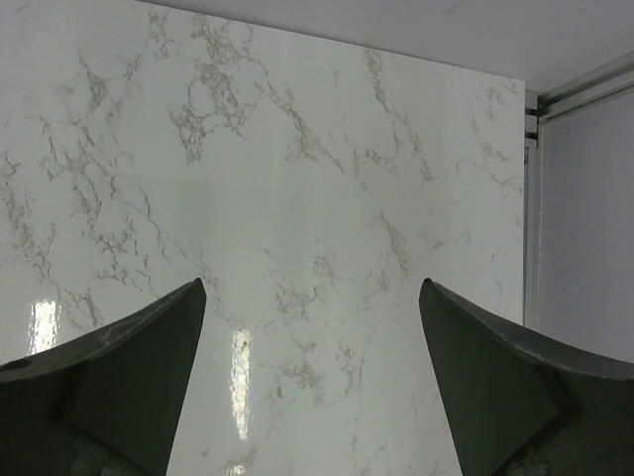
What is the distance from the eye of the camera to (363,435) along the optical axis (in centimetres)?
37.8

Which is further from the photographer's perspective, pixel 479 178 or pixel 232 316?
pixel 479 178

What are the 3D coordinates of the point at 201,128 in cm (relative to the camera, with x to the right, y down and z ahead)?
(-10.2, -9.9, 34.8)

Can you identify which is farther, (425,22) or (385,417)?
(385,417)

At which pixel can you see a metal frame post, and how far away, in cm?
[580, 94], 44.0 cm

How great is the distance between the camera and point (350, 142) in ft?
1.271

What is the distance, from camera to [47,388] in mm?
64

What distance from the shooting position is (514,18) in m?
0.342

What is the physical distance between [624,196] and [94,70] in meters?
0.527

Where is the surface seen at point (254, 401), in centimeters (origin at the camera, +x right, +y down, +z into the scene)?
(-5.6, 14.7, 35.0)

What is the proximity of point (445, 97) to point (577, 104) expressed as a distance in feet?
0.545

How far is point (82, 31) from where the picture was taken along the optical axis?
12.73 inches

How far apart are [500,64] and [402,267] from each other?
0.249 metres

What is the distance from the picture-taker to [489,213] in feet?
1.415

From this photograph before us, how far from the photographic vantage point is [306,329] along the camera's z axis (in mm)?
367

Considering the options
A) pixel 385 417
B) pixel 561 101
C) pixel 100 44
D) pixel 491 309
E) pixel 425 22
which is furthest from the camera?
pixel 561 101

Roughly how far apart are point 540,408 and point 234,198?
1.024 ft

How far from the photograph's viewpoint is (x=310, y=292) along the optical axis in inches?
14.54
